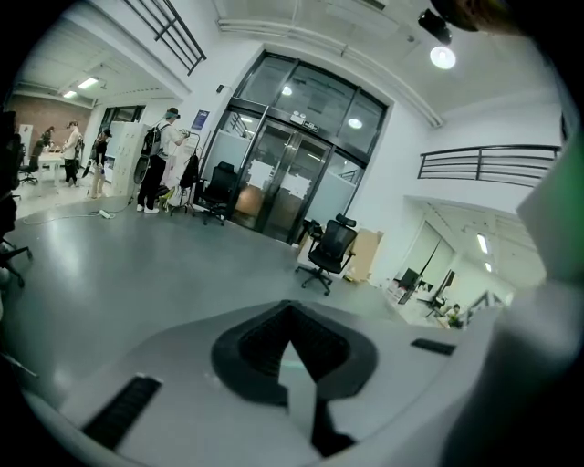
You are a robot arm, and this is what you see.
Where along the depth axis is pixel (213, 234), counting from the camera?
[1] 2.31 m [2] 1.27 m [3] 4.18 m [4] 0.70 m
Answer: 1
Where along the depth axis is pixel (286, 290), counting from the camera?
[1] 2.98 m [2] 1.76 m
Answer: 2
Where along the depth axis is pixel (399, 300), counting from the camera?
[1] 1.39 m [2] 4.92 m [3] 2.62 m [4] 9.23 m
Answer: 3
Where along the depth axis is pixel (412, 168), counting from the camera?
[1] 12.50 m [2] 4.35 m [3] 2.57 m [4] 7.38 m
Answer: 3
